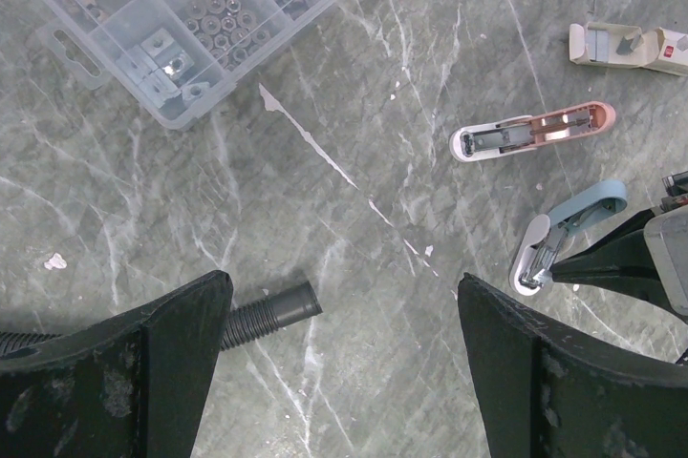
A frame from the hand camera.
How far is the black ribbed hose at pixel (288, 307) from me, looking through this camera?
roughly 28 cm
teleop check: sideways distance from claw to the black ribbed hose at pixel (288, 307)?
left: 4 cm
